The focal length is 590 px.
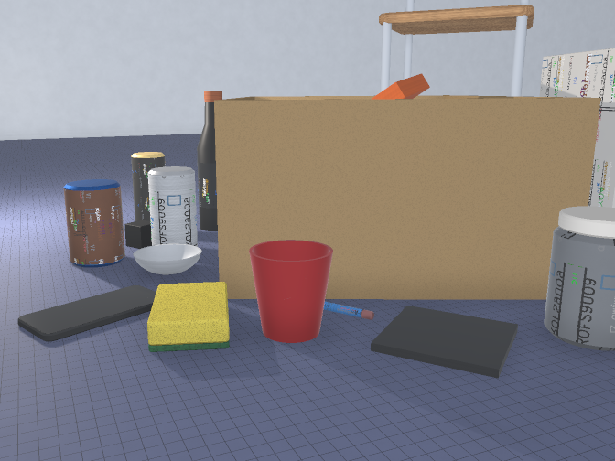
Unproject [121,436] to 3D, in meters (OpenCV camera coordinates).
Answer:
(-0.127, 0.140, 0.395)

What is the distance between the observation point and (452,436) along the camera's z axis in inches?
15.96

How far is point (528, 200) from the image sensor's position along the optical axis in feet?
2.13

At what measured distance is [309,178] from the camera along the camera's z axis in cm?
63.7

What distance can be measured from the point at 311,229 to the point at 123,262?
0.30 metres

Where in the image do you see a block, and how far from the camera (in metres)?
(138, 234), 0.867 metres

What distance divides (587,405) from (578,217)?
16.9 cm

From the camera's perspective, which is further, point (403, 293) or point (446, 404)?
point (403, 293)

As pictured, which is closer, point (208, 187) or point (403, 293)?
point (403, 293)

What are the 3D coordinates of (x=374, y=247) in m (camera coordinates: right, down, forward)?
(0.074, 0.019, 0.657)

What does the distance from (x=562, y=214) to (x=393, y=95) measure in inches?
14.61

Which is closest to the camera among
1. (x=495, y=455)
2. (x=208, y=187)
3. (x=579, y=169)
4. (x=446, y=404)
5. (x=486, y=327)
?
(x=495, y=455)

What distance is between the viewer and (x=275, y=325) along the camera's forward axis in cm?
54.7

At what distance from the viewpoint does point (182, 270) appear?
74.6 centimetres

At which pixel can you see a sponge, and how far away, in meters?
(188,317), 0.531 meters

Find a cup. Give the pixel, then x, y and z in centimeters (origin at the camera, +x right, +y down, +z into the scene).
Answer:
[291, 287], at (-1.5, 5.1, 52.9)

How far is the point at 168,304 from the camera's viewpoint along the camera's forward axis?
0.56m

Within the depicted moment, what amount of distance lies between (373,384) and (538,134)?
1.094 feet

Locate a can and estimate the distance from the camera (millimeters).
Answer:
(173, 206), 813 millimeters

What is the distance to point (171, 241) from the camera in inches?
32.43

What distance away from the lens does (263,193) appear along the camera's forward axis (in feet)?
2.10
